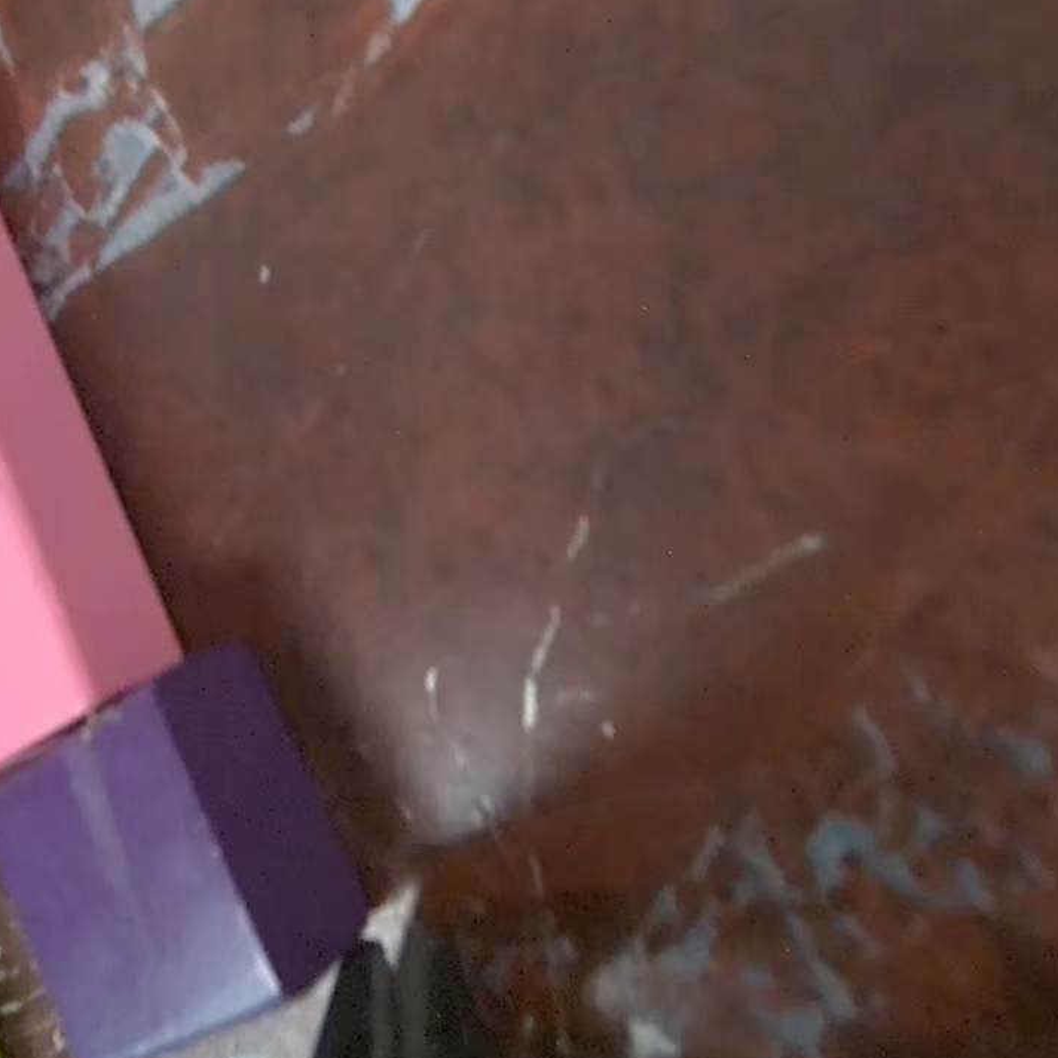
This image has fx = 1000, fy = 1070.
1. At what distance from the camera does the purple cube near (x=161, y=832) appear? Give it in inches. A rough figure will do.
4
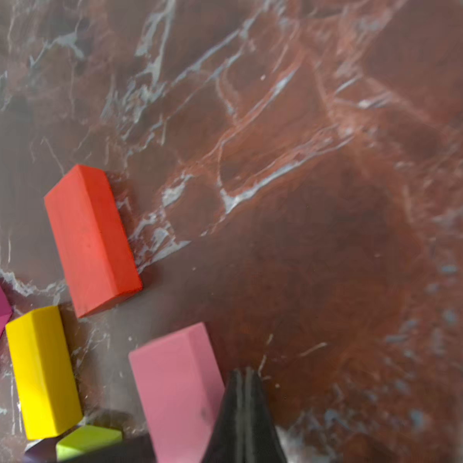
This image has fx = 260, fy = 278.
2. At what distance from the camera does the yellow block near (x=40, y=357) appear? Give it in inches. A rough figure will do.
5
